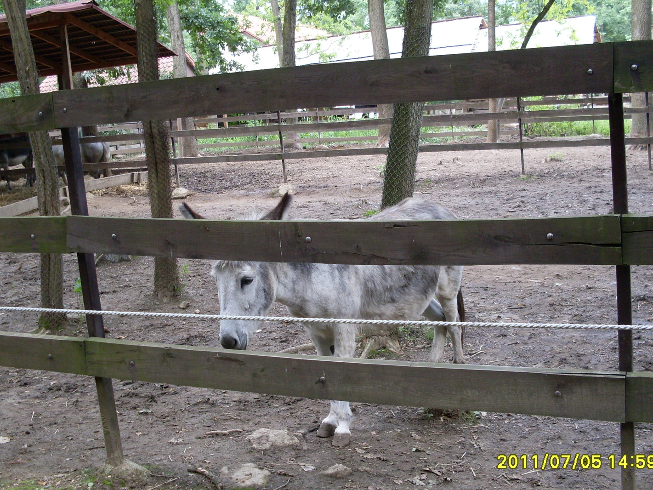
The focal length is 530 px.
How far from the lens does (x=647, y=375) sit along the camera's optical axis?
6.56 ft

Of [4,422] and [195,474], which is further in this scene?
[4,422]

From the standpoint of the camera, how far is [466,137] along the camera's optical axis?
61.4ft

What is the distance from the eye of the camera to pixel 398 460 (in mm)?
3301

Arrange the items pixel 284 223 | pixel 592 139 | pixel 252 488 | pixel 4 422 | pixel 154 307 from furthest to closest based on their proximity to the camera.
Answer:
pixel 592 139
pixel 154 307
pixel 4 422
pixel 252 488
pixel 284 223

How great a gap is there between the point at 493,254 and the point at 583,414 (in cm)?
71

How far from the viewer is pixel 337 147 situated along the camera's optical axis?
19946 mm

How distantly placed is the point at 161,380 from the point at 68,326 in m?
3.38

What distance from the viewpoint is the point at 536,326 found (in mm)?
2217

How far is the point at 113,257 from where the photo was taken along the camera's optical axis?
25.8 feet

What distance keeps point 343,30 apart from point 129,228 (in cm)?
3833

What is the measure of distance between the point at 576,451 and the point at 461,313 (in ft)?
5.93

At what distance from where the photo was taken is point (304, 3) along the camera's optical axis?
22189 mm

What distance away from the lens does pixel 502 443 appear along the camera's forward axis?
11.1ft

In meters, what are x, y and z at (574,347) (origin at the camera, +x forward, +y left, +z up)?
(4.48, -2.10, -0.87)

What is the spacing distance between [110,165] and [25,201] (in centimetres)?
233

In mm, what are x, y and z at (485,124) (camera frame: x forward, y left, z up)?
(23179, -6963, 5295)

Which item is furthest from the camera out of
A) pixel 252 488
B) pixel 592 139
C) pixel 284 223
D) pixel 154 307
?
pixel 592 139

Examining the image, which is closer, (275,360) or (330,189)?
(275,360)

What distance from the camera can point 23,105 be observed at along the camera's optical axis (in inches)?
111

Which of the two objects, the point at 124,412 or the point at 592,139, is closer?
the point at 124,412

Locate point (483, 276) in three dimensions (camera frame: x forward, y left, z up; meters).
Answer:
(6.62, -1.96, -0.39)

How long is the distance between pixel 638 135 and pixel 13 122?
16.2m
